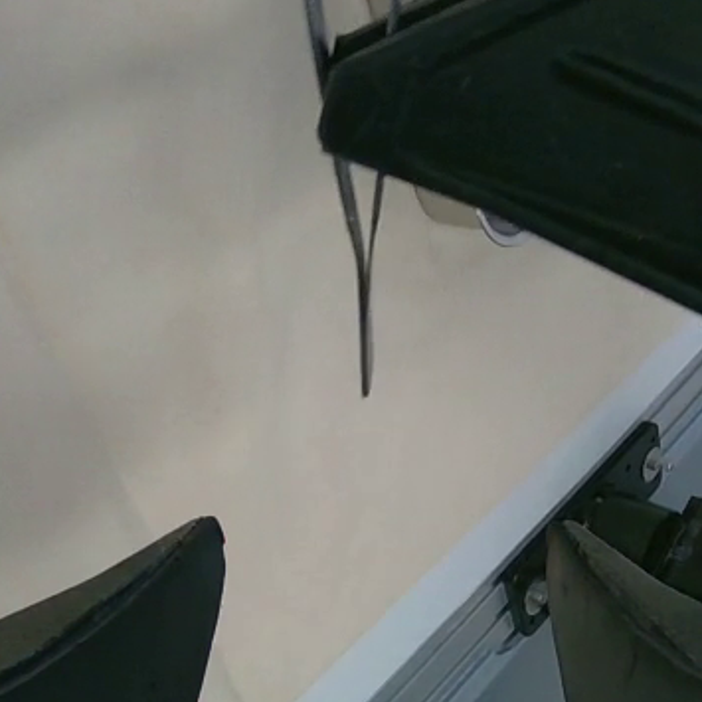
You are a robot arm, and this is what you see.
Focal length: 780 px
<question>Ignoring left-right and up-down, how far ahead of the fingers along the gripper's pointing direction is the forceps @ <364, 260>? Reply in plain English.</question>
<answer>Depth-wise, along the approach, the forceps @ <364, 260> lies in front of the fingers by 215 millimeters.</answer>
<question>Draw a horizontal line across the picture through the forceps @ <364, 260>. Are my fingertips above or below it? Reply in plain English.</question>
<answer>The fingertips appear below the forceps @ <364, 260> in the picture.</answer>
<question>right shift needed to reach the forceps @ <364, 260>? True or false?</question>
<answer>false</answer>
